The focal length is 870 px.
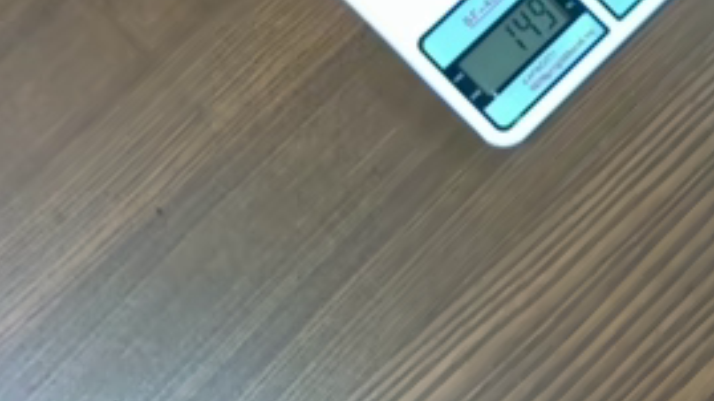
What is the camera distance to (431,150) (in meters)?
0.39

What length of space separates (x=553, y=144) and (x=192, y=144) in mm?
161

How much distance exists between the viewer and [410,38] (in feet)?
1.23

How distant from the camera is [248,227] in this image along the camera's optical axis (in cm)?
40.0

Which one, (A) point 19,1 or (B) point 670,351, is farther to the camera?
(A) point 19,1

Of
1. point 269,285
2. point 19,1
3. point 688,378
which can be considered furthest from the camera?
point 19,1

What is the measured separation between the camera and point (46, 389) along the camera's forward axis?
0.41 metres

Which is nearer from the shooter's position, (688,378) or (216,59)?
(688,378)

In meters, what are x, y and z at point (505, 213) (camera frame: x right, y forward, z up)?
(0.066, 0.381, -0.006)

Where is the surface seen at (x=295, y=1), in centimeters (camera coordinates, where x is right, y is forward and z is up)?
(-2.6, 41.0, 9.2)

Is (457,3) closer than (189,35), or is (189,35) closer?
(457,3)

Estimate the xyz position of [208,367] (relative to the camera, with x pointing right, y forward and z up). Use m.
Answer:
(-0.060, 0.395, -0.071)

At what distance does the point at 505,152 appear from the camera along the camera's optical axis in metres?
0.39

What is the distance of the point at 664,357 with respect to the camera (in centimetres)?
36.2

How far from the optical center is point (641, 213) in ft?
1.22

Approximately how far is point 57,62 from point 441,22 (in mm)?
176

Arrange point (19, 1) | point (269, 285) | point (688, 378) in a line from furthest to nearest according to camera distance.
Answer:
point (19, 1)
point (269, 285)
point (688, 378)

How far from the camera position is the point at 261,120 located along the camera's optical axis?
40.5cm

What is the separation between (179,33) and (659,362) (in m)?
0.26

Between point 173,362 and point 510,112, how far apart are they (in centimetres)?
18.0

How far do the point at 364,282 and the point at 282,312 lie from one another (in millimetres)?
37

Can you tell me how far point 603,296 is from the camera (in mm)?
370

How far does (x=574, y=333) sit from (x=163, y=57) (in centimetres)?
22.3
